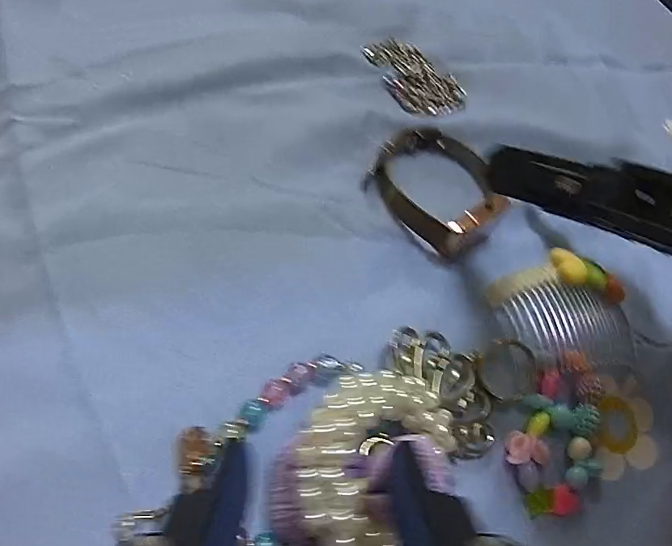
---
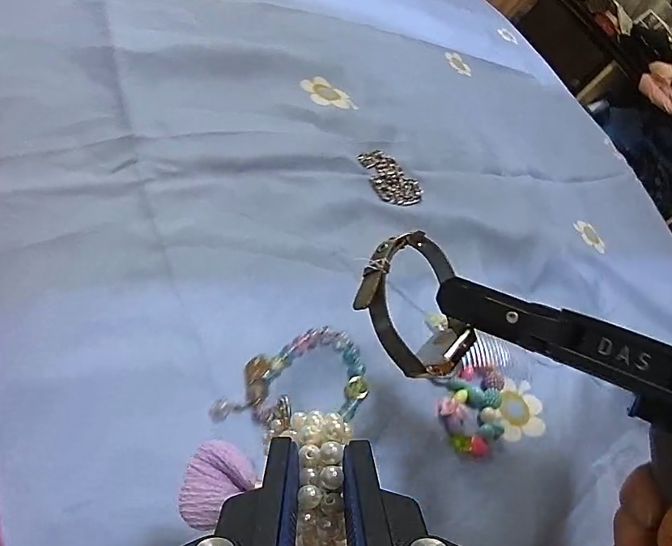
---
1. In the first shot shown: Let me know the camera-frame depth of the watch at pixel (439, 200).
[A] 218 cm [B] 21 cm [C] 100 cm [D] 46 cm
B
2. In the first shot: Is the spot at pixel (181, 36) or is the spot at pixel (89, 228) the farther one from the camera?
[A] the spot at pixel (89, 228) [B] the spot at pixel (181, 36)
B
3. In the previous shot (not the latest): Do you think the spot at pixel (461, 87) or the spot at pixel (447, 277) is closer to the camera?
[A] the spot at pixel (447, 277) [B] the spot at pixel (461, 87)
A
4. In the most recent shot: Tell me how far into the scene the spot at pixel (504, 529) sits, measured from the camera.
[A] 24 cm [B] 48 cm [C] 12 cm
A
